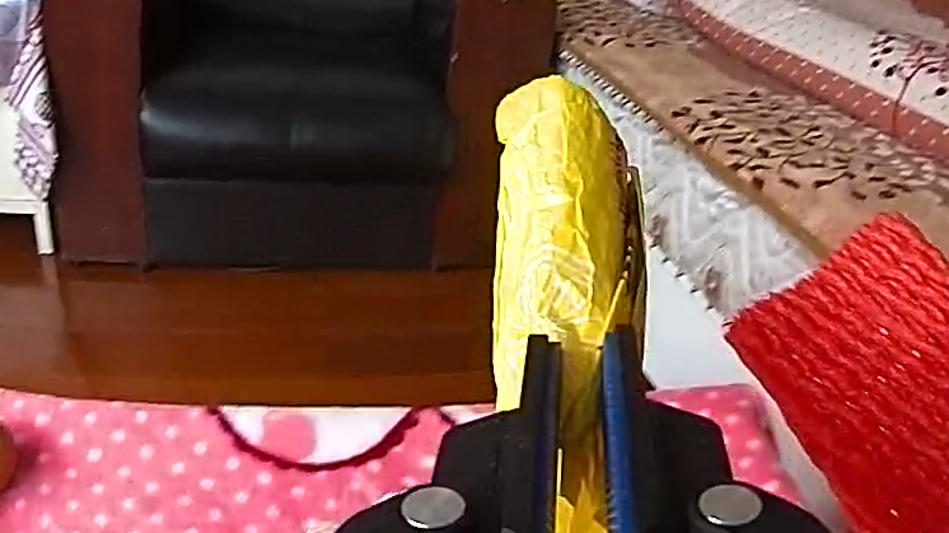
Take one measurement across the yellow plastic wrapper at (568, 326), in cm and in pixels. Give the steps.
True size ≈ 2.7 cm
Endpoints: (494, 325), (642, 327)
Size in the image = √((642 - 494)² + (327 - 325)²) = 148 px
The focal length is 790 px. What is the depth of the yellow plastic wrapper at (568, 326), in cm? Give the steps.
Distance = focal length · true size / size in the image = 790 · 2.7 / 148 = 14.4 cm
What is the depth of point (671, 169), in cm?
106.1
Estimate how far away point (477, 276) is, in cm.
149.5
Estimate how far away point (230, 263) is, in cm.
132.8
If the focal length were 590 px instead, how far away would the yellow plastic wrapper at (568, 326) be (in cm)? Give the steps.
Distance = focal length · true size / size in the image = 590 · 2.7 / 148 = 10.8 cm
